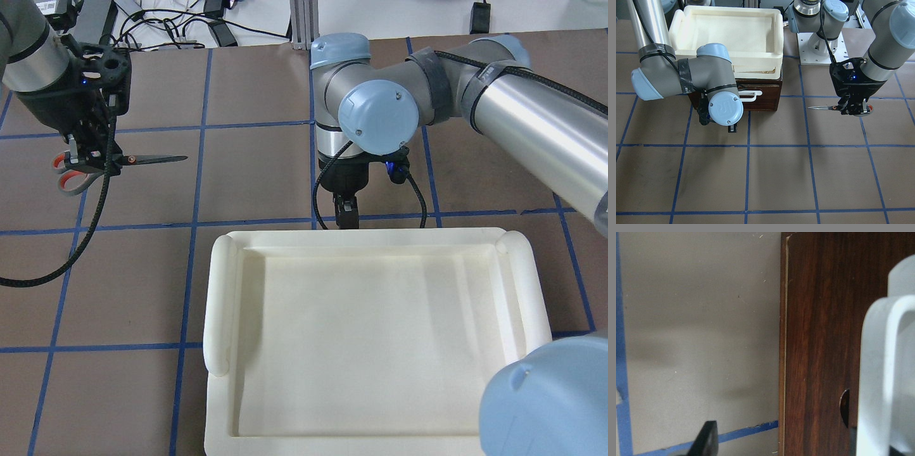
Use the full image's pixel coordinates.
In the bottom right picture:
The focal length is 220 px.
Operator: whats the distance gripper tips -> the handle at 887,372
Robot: 90 millimeters
